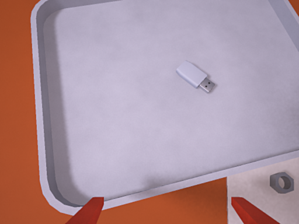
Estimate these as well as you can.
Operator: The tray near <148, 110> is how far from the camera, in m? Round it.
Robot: 0.20
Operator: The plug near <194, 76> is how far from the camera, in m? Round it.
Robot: 0.20
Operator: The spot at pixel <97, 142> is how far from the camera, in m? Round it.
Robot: 0.18
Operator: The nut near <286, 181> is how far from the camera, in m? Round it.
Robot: 0.18
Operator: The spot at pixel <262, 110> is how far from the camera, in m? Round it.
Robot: 0.20
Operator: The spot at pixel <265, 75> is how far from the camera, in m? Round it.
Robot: 0.22
